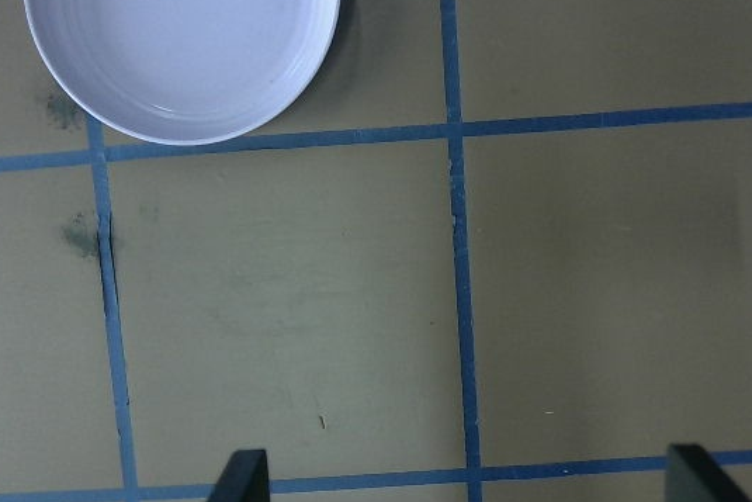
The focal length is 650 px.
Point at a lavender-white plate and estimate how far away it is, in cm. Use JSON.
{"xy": [183, 16], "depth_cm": 42.7}
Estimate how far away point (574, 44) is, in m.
0.429
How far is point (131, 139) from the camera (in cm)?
43.7
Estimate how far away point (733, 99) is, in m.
0.431
